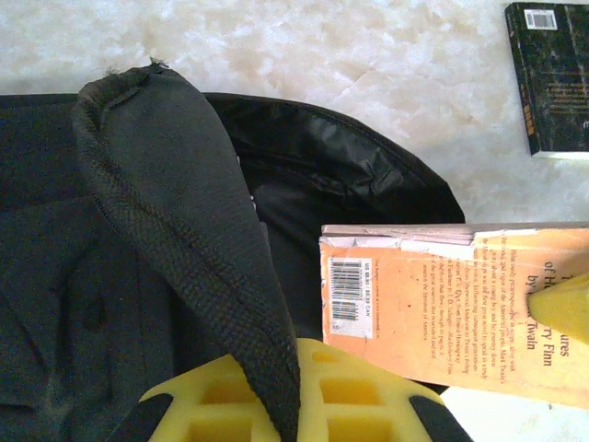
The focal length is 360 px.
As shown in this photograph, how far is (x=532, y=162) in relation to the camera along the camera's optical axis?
417 millimetres

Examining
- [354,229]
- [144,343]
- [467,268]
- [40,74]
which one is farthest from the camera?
[40,74]

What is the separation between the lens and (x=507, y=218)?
0.40 m

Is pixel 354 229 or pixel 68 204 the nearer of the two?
pixel 354 229

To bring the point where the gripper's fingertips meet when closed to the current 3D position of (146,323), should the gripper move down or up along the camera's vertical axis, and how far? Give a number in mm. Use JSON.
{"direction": "down", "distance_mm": 42}

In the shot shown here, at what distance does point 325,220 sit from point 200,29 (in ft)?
0.92

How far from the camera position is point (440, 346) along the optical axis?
0.765 ft

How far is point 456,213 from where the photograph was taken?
0.28 m

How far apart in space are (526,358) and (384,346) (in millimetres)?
84

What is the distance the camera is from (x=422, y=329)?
0.24 m

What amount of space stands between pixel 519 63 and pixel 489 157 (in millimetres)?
136

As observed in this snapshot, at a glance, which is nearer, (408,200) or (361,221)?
(408,200)

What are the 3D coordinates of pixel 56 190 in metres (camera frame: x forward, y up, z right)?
(0.286, 0.027, -0.185)

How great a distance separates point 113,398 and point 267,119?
0.802 ft

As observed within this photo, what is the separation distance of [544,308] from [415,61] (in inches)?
13.52

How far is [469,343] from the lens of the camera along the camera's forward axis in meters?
0.23

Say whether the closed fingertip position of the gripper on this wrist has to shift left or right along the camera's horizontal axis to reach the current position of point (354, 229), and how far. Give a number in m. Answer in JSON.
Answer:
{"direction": "right", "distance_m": 0.045}

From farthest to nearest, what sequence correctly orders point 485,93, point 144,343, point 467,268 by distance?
point 485,93, point 144,343, point 467,268

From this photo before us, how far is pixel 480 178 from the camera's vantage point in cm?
40.6

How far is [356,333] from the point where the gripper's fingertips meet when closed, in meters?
0.17

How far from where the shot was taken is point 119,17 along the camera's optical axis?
0.42m

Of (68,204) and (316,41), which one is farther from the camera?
(316,41)

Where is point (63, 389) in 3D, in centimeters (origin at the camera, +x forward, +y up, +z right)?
(26.4, -12.2, -16.5)

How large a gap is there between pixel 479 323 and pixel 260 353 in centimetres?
20.1

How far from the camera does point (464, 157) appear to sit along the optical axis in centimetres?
41.1

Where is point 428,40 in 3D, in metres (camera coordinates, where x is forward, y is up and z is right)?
(0.448, 0.230, 0.175)

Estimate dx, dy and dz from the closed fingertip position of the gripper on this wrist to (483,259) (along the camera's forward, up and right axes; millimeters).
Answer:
(121, 13, 116)
